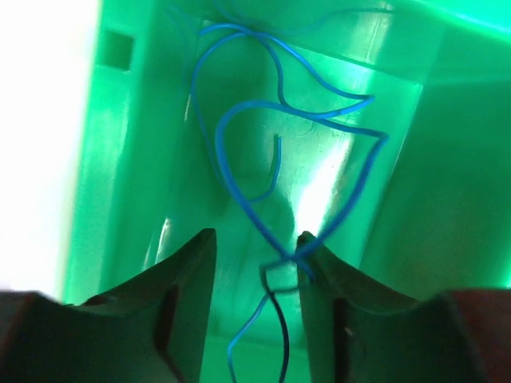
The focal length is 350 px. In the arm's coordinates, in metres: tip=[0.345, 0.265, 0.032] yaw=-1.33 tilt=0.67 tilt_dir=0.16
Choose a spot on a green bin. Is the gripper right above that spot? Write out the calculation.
Green bin: at (480, 71)
Where the gripper would land: (252, 227)
Error right in the picture ~ 0.067 m
Error up in the picture ~ 0.065 m
Picture right, in the arm's axes = (cos(yaw), sin(yaw)) = (cos(-1.33), sin(-1.33)) = (0.238, -0.971)
Picture up, in the arm's axes = (-sin(yaw), cos(yaw)) = (0.971, 0.238)
Move = error right * picture right + error up * picture up = 0.067 * (0.238, -0.971) + 0.065 * (0.971, 0.238) = (0.079, -0.050) m
Goal = tip + move = (0.345, 0.265) + (0.079, -0.050) = (0.424, 0.215) m
Length of the move = sqrt(0.079**2 + (-0.050)**2) = 0.093 m
Lined up (within 0.02 m)? 0.093 >= 0.02, so no
